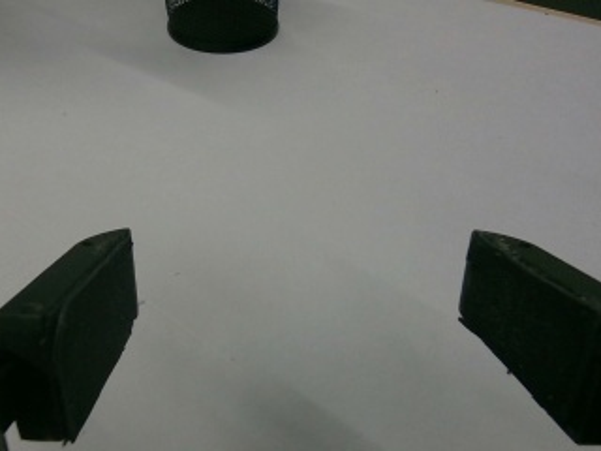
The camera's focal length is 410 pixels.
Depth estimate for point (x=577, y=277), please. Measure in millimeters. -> About 78 millimeters
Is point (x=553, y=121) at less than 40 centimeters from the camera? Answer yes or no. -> Yes
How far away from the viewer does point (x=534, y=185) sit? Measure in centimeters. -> About 22 centimeters
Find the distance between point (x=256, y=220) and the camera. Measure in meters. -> About 0.18 meters
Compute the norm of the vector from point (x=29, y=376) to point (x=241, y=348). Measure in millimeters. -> About 91 millimeters
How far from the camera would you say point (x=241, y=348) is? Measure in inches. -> About 6 inches
